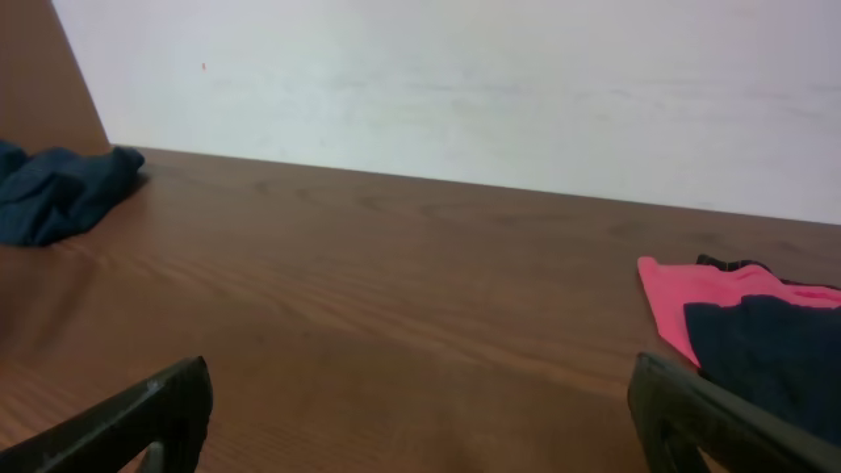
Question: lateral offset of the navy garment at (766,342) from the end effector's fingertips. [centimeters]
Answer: 26.1 right

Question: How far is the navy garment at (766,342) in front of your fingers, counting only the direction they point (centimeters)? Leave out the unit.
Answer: 18.4

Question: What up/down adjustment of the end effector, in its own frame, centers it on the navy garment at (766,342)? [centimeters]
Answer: 13.3 down

